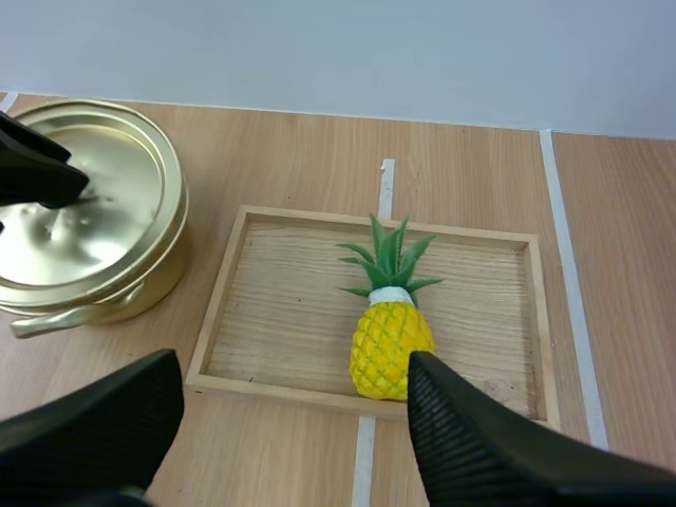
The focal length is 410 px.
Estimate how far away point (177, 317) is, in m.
0.34
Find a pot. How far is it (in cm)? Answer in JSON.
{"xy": [95, 252], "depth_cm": 28.7}
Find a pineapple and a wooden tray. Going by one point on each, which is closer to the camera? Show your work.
Pineapple: at (393, 330), depth ≈ 26.2 cm
Wooden tray: at (280, 322), depth ≈ 32.8 cm
Comparison: 26.2 < 32.8
Closer: pineapple
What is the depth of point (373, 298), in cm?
28.8
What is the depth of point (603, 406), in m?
0.30
